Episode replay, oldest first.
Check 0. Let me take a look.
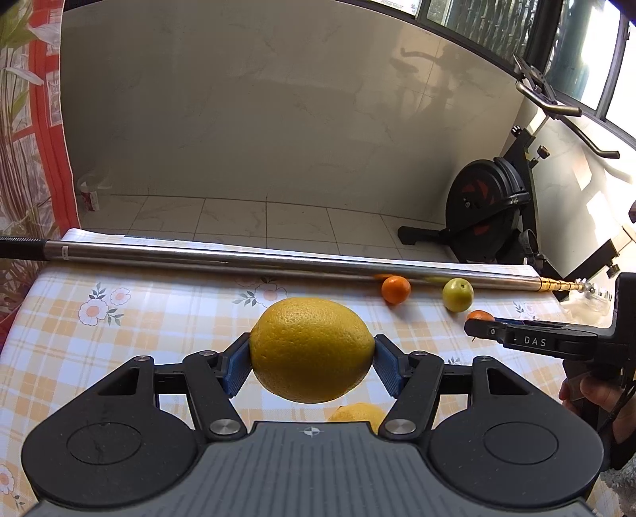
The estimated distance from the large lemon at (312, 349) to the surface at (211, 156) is 127.8 cm.
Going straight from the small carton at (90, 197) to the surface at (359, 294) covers 130.1 cm.
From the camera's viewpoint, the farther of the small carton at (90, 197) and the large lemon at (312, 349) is the small carton.
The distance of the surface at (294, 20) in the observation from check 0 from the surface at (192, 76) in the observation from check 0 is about 45.8 cm.
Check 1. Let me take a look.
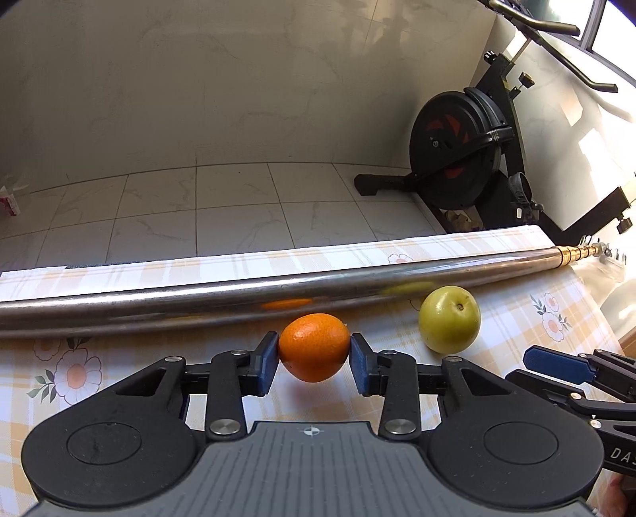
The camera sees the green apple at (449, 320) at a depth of 18.7 cm.
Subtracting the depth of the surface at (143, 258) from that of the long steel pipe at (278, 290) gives -61.1 cm.
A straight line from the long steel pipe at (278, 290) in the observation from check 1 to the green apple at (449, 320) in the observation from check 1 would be 11.6 cm long.
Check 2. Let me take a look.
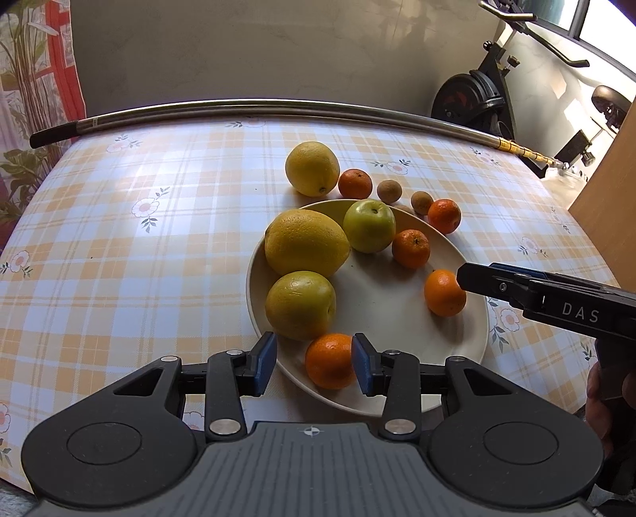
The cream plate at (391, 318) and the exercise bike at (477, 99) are 127.9 cm apart.
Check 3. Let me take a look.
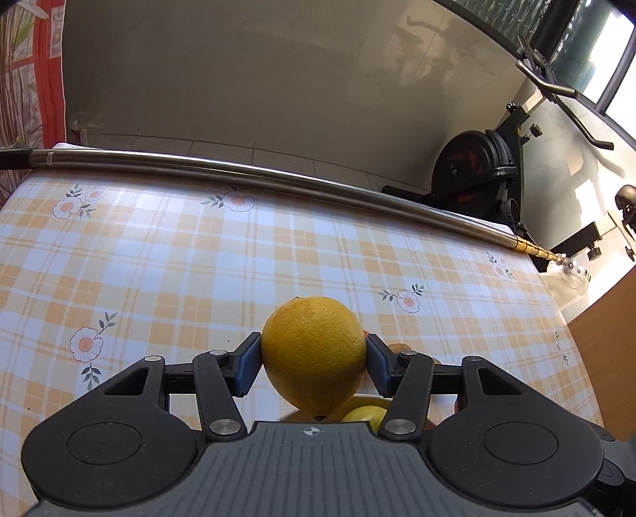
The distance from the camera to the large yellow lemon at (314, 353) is 11.4 cm.
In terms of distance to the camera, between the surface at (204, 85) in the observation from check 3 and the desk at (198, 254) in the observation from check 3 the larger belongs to the surface at (204, 85) in the observation from check 3.
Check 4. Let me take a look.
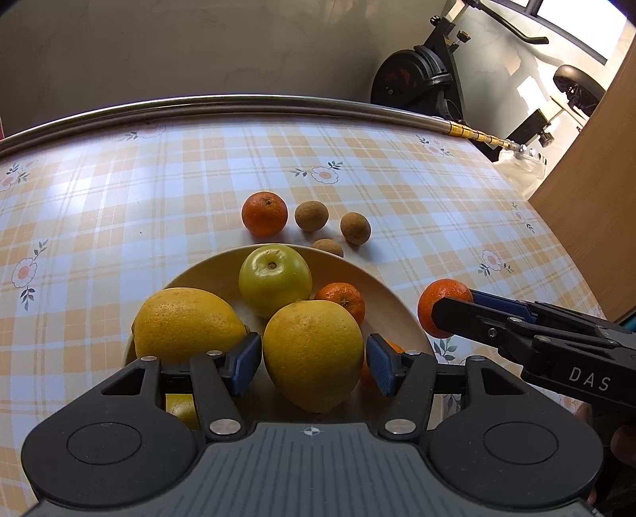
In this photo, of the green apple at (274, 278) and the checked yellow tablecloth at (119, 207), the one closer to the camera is the green apple.
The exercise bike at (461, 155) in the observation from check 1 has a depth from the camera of 90.1 cm.
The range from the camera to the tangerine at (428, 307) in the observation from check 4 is 16.5 cm.
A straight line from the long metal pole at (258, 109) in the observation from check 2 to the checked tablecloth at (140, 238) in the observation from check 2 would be 29.9 cm long.
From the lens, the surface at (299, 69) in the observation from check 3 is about 104.6 cm away.
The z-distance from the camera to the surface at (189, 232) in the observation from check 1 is 88.9 cm.
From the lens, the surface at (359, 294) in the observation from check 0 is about 37.9 cm away.
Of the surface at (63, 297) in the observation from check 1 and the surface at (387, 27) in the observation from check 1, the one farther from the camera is the surface at (387, 27) in the observation from check 1.
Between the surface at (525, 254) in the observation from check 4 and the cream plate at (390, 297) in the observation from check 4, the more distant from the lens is the surface at (525, 254) in the observation from check 4.
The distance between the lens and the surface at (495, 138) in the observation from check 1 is 75.7 cm.
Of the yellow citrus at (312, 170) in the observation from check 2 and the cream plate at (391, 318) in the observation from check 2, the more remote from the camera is the yellow citrus.
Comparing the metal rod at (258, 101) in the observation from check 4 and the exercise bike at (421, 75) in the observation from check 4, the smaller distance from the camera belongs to the metal rod.
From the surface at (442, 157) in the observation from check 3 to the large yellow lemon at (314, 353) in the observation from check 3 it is 146.8 cm.
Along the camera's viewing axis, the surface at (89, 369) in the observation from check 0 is 21.9 cm out.
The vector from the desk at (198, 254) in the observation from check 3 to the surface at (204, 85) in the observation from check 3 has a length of 113.8 cm.
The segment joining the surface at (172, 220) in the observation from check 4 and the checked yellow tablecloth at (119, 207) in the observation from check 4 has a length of 6.0 cm.
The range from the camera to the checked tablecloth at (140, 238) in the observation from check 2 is 24.8 cm.
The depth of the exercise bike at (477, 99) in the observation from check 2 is 100.4 cm.
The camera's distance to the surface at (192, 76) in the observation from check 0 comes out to 93.2 cm.
